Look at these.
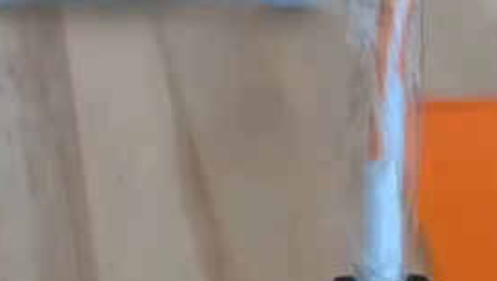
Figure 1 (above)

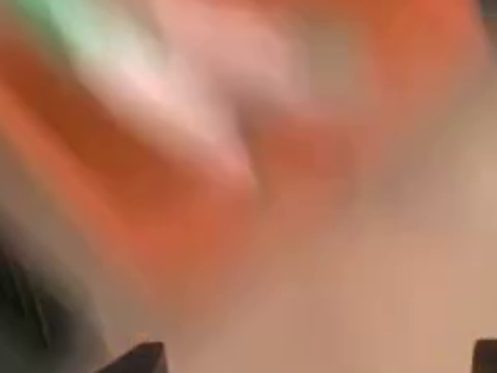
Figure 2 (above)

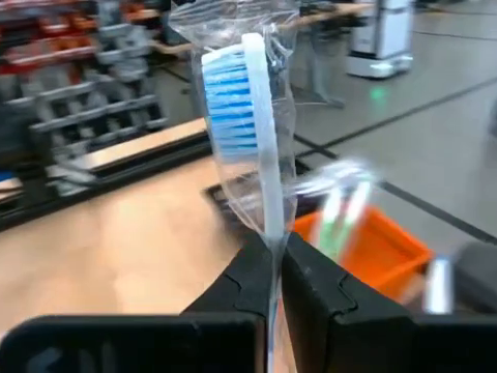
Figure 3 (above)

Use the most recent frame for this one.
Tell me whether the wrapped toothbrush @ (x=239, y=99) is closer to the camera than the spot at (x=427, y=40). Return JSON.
{"estimate": true}
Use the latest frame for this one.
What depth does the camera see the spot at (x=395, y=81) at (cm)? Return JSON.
{"estimate_cm": 334.6}
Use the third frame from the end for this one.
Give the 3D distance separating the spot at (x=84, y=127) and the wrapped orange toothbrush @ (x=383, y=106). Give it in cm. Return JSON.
{"estimate_cm": 18.5}
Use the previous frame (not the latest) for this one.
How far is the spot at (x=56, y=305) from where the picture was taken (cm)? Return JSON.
{"estimate_cm": 19.5}
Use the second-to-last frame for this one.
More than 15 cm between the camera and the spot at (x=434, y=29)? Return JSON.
{"estimate": true}
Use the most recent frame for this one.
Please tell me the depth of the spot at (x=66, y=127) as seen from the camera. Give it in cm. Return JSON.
{"estimate_cm": 196.2}
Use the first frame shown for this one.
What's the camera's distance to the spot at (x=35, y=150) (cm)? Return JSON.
{"estimate_cm": 25.9}
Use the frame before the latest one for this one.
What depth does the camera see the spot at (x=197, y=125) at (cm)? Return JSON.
{"estimate_cm": 19.2}
